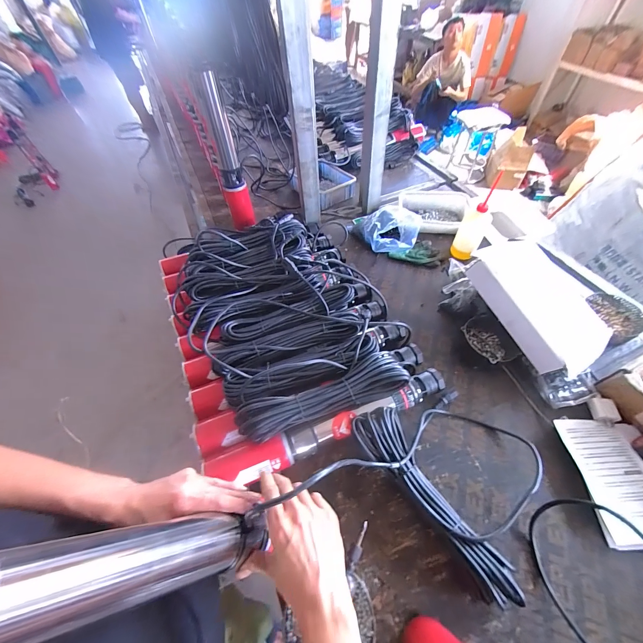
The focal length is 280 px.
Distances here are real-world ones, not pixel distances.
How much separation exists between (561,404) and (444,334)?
28.8 centimetres

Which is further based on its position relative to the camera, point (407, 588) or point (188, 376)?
point (188, 376)

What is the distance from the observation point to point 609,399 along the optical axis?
636 mm

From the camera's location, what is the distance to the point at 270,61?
2.683 feet

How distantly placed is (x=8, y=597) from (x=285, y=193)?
135.8 centimetres

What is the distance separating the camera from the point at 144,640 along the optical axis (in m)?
0.283

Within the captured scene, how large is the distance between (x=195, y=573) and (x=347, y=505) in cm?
32.6

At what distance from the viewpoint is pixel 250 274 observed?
30.66 inches

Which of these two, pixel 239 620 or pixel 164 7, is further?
pixel 164 7

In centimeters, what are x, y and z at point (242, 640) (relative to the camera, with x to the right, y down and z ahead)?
(-14.1, 56.9, 50.7)

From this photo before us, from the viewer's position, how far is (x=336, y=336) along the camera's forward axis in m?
0.685

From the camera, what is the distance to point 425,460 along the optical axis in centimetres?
60.1

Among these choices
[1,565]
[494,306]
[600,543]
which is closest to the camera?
[1,565]

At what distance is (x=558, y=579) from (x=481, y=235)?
87.6 centimetres

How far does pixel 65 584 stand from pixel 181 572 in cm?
11.2

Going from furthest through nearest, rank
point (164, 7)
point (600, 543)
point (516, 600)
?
1. point (164, 7)
2. point (600, 543)
3. point (516, 600)

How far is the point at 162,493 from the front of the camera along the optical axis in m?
0.368

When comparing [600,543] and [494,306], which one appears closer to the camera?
[600,543]

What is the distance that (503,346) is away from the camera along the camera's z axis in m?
0.734

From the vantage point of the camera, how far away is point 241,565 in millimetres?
364

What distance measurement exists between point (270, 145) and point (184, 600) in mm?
1878

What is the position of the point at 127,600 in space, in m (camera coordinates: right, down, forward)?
(-0.165, 0.238, 0.242)

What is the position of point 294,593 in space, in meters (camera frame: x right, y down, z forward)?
(-0.028, 0.289, 0.302)
